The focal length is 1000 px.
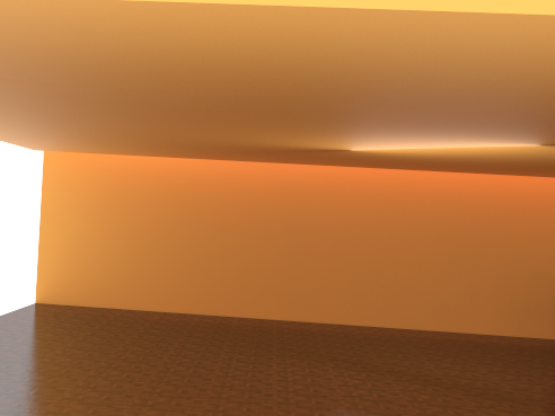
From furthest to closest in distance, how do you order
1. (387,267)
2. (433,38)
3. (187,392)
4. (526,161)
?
(387,267) → (526,161) → (187,392) → (433,38)

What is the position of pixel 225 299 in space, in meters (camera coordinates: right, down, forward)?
(-0.59, 1.02, 11.14)

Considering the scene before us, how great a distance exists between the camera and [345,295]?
36.6 ft

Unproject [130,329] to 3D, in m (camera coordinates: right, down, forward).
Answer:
(-1.38, 1.15, 9.30)

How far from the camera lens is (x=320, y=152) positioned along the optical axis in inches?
343

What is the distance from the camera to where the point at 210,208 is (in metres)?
11.2

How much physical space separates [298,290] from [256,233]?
2.54 ft

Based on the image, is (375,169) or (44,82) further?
(375,169)

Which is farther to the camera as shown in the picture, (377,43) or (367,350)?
(367,350)

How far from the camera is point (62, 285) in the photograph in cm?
1113

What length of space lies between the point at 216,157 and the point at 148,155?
2.51ft

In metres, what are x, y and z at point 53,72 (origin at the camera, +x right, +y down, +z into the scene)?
(-0.98, -0.59, 4.32)

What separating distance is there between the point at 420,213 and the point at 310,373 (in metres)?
4.11

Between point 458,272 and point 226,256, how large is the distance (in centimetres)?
252

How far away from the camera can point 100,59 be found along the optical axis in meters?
3.86

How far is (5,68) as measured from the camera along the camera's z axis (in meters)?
4.24

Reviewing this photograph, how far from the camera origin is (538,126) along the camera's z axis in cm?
567

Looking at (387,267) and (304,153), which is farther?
(387,267)

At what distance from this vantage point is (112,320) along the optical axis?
9.93 metres

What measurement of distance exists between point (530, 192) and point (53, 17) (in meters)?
8.81

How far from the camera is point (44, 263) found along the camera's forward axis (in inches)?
438

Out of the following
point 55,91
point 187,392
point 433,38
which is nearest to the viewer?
point 433,38

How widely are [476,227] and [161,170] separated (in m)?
3.49
